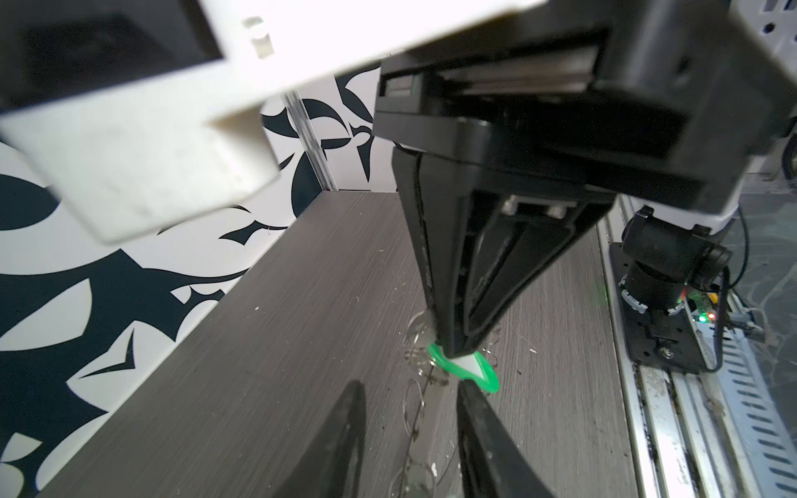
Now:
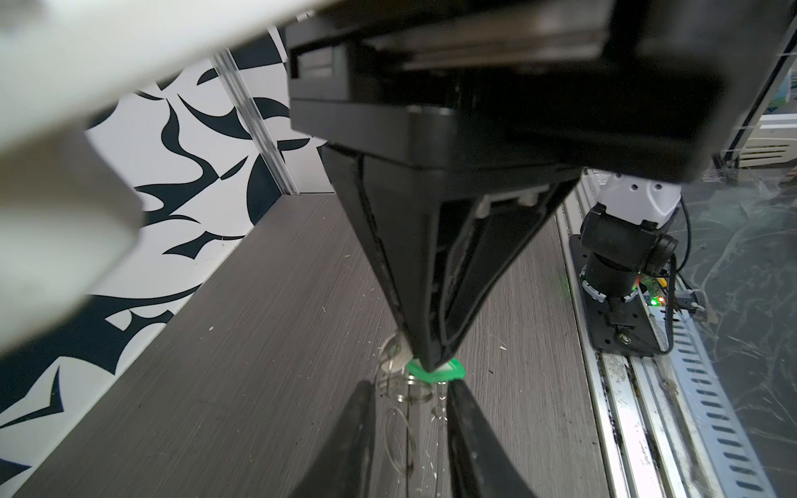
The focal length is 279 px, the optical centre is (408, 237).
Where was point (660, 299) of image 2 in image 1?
[710, 316]
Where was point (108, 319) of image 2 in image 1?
[173, 292]
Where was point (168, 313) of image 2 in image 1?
[220, 292]
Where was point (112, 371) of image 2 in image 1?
[173, 338]
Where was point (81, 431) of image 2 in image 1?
[149, 386]
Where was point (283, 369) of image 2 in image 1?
[319, 350]
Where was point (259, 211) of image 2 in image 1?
[302, 205]
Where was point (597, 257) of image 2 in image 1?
[639, 266]
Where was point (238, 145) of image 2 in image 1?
[288, 143]
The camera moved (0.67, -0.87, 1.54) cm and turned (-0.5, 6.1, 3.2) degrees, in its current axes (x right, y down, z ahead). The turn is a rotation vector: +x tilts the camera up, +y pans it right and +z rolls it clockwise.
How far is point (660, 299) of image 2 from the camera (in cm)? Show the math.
Same point in image 1: (710, 316)
Lens distortion: small
With the camera's turn undone = (710, 316) rotated by (0.5, -6.1, -3.2) degrees = (655, 291)
Disparity in y = 291 - 299 = -8 px, too small to triangulate
Depth by eye: about 38.6 cm
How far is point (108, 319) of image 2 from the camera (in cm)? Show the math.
Same point in image 1: (173, 292)
Lens distortion: small
With the camera's turn undone = (173, 292) rotated by (0.5, -6.1, -3.2) degrees = (121, 310)
Disparity in x = 121 - 108 = 13 px
Pixels from centre = 121 - 408 = -287 px
Depth = (focal length * move right - pixels from centre * move ahead) / disparity = (279 * 0.67 - (-287) * 1.54) / 13 = (186.93 - (-441.98)) / 13 = 628.91 / 13 = 48.4 cm
